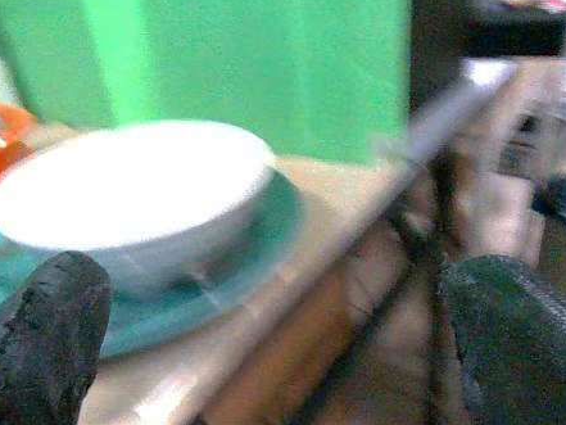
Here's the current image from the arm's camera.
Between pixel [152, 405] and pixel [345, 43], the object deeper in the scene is pixel [345, 43].
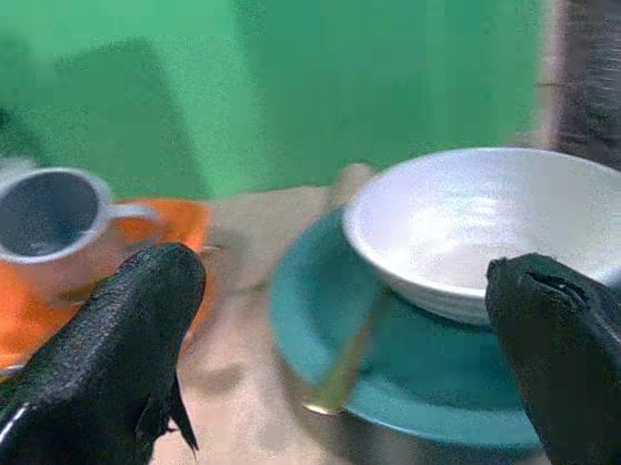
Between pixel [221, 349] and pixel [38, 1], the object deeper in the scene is pixel [38, 1].
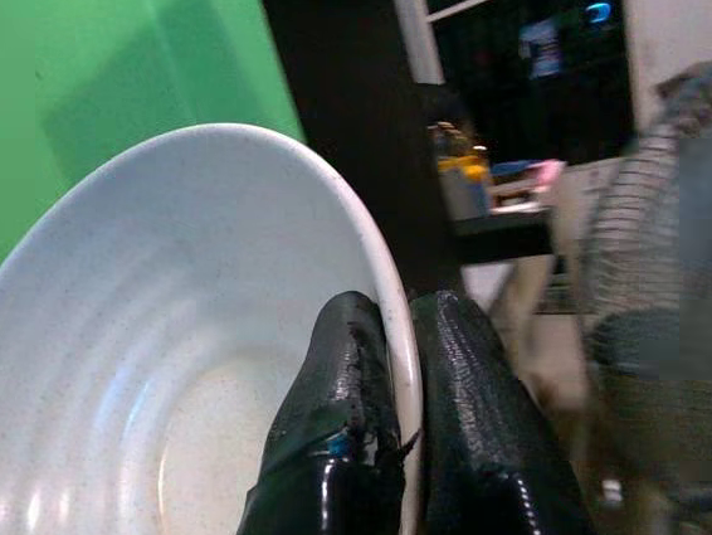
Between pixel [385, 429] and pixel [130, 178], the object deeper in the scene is pixel [130, 178].
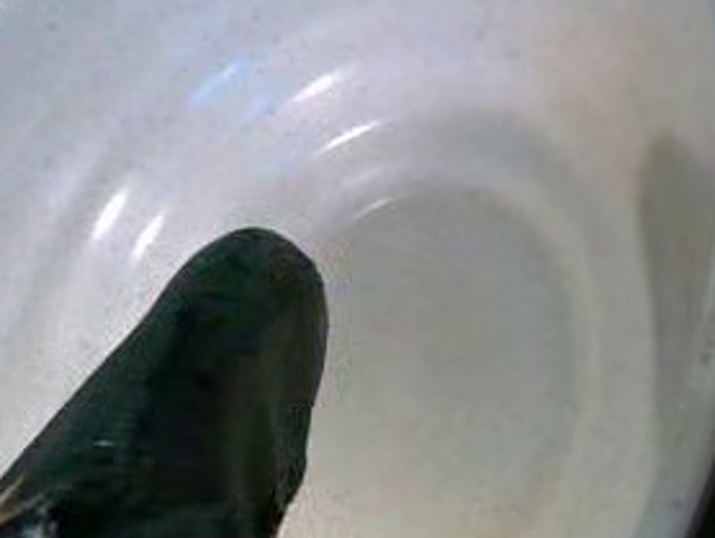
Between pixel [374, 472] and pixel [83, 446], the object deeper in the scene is pixel [374, 472].
